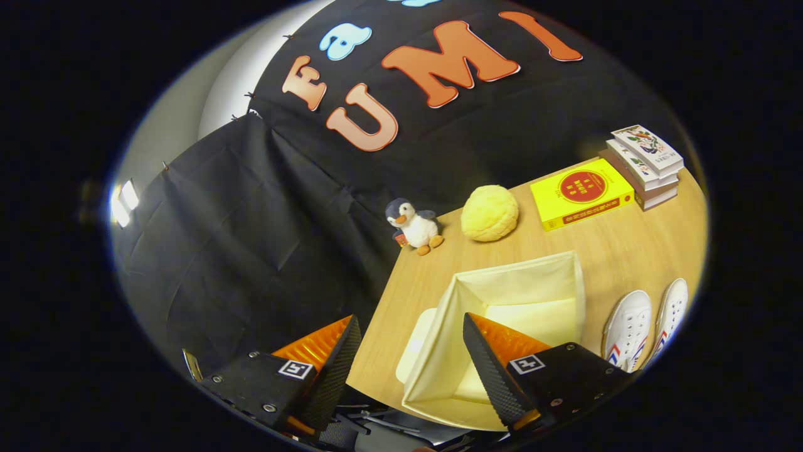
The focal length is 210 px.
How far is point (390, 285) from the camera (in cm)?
72.3
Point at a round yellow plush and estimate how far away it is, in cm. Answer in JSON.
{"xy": [490, 213], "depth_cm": 48.2}
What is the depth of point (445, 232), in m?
0.749
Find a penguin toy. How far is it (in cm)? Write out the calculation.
Location: (414, 226)
Edge pixels: (384, 212), (443, 242)
Size in pixels = √((443 - 384)² + (242 - 212)²) = 66 px
Actual size ≈ 23.0 cm
Distance = focal length · actual size / size in pixels = 210 · 23.0 / 66 = 73.2 cm
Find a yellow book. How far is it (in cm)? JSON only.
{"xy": [579, 193], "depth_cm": 36.4}
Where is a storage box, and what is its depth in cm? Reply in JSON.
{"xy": [517, 286], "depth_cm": 28.9}
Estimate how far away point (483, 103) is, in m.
0.502
